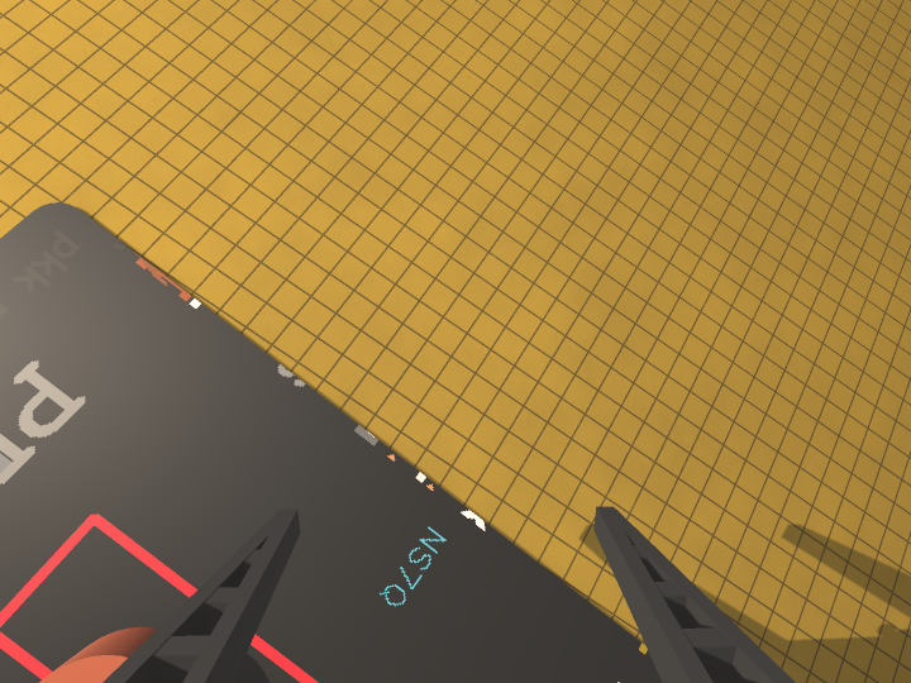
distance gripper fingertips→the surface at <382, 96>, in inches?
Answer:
approximately 7.8 inches
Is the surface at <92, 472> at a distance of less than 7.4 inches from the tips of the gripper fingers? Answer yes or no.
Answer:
yes
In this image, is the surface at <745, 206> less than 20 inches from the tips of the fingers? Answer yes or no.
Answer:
yes
